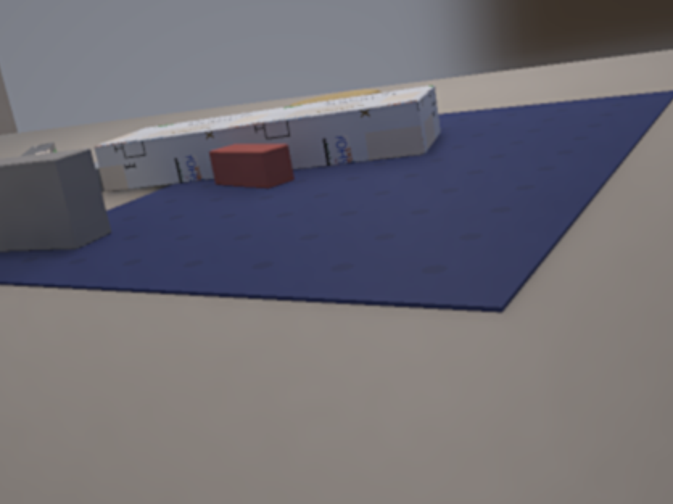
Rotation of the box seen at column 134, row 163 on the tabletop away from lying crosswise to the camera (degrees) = 15°
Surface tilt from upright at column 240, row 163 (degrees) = 0°
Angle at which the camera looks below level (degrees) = 16°
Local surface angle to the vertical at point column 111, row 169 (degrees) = 0°
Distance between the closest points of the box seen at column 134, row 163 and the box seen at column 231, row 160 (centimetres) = 0.4 cm
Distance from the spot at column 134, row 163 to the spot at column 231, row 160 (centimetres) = 10.6 cm
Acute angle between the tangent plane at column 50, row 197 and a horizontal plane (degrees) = 90°
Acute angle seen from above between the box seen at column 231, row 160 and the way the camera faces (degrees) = 40°
